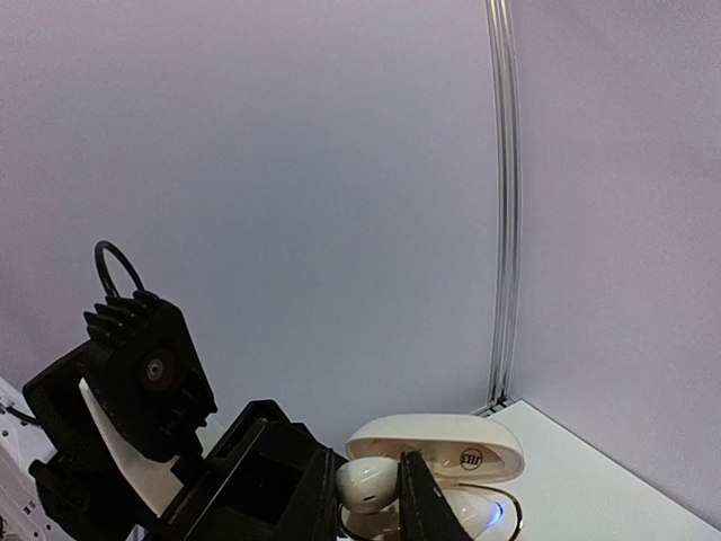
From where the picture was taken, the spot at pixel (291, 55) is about 46.0 centimeters away.
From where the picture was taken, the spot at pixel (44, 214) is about 37.0 centimeters away.
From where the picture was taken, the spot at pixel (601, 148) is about 47.6 centimeters away.
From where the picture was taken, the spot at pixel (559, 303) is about 60.8 centimeters away.
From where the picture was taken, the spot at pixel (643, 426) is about 45.5 centimeters away.
